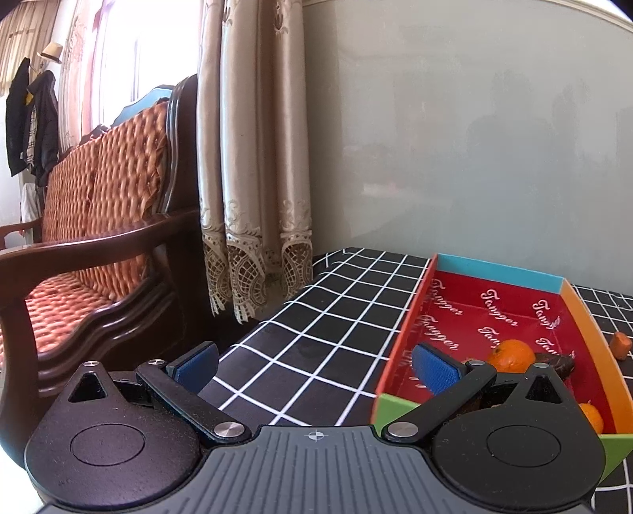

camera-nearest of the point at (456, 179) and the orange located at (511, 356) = The orange located at (511, 356).
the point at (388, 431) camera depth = 60 mm.
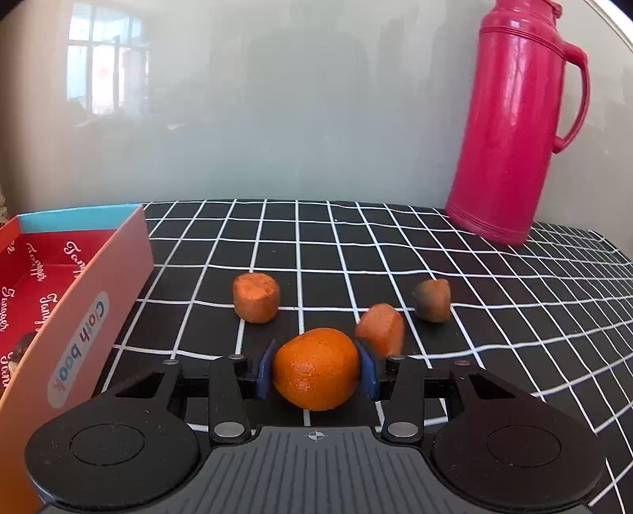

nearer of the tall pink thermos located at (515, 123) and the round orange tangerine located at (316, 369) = The round orange tangerine.
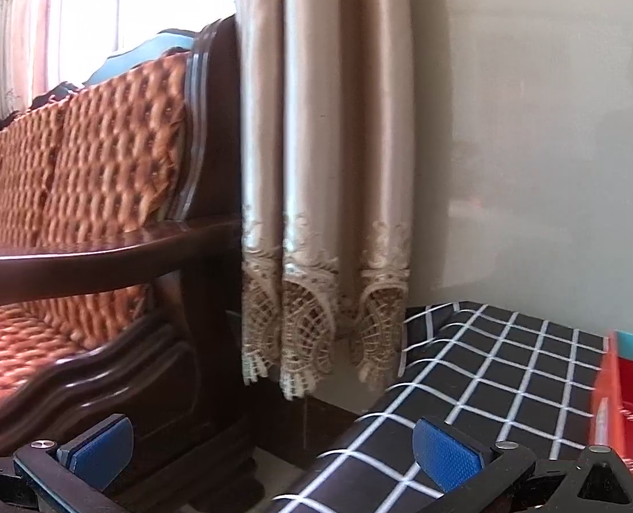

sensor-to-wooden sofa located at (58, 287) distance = 362 mm.
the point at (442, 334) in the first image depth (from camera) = 268 mm.
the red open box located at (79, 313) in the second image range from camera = 116 mm.
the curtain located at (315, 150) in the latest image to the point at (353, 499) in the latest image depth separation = 271 mm.
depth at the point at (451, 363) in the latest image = 339 mm.
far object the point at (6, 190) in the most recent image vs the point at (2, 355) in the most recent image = The point at (6, 190) in the most recent image.
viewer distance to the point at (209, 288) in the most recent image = 580 mm.
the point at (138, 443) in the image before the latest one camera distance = 48 mm.
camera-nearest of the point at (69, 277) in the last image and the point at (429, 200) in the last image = The point at (69, 277) in the last image.
